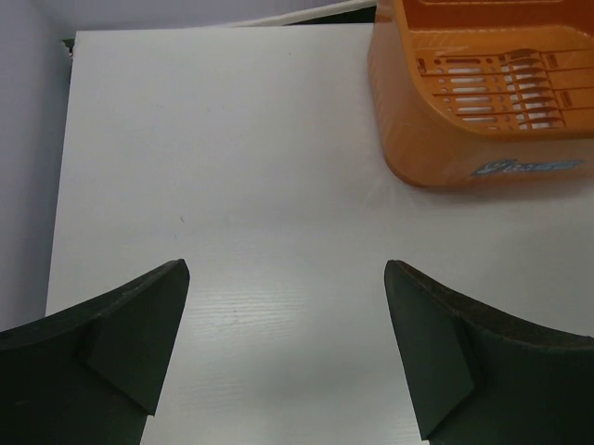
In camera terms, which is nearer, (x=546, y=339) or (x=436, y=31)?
(x=546, y=339)

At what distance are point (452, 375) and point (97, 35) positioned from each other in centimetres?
60.6

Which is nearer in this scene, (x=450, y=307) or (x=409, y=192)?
(x=450, y=307)

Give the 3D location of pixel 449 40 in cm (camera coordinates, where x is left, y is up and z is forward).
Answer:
(-21.8, 27.2, 52.1)

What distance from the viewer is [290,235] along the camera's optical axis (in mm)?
435

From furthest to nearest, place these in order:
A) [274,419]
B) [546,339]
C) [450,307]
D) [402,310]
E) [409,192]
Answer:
[409,192]
[274,419]
[402,310]
[450,307]
[546,339]

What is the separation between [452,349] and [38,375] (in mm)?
86

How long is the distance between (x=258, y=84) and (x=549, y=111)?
403mm

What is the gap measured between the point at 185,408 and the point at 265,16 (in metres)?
0.526

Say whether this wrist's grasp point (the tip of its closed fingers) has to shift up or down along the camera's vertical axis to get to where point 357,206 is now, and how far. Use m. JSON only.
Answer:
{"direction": "up", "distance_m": 0.043}

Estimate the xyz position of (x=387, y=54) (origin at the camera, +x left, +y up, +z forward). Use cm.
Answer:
(-9.4, 18.6, 38.7)

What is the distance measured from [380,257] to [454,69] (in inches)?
11.70

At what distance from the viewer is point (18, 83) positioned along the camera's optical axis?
0.411 m

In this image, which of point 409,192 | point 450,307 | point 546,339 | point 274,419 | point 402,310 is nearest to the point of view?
point 546,339

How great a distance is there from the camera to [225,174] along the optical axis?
453 mm

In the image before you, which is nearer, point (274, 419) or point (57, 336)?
point (57, 336)

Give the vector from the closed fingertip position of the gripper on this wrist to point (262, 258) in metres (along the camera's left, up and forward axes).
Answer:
(0.038, -0.019, 0.275)

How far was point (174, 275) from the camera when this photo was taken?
0.446ft

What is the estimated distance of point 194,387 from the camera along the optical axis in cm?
37.9

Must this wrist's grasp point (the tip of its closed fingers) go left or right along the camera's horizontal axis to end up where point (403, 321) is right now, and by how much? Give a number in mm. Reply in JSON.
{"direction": "right", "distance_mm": 41}

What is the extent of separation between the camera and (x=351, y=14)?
1.790 ft

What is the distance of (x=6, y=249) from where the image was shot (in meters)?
0.375

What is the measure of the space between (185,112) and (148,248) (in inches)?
7.33

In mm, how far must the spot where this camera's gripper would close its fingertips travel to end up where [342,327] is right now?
280

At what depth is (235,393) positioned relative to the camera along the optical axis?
38.0 cm

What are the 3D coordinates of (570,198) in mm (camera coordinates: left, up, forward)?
(-356, 38, 472)

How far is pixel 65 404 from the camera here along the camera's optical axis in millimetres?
72
